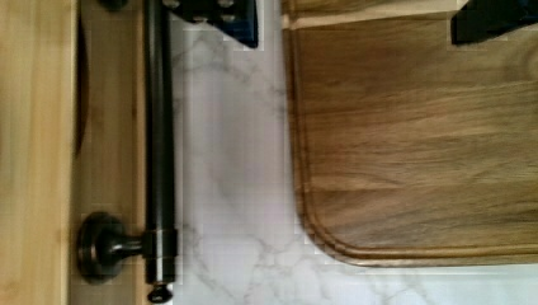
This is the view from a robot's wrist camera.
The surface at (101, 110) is 0.084 m above the work surface.
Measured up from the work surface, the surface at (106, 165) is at 0.077 m.
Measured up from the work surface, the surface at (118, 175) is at 0.060 m.
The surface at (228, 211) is 0.000 m above the work surface.
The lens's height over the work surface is 0.356 m.
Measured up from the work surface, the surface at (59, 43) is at 0.129 m.
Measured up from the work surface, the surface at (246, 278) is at 0.000 m.
